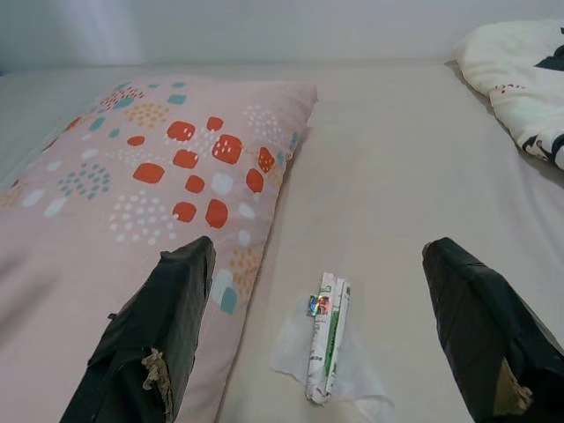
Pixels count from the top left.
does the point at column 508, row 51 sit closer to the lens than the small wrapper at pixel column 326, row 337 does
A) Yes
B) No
B
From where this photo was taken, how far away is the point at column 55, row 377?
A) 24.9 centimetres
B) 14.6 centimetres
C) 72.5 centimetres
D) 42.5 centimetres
A
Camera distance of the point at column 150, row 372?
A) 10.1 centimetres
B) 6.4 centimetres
B
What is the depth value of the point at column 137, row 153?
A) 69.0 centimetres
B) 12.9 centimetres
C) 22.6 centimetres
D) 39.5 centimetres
D
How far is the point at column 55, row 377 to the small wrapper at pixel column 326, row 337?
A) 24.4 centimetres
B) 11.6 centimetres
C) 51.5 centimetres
A
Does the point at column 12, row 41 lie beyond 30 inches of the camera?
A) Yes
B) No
A
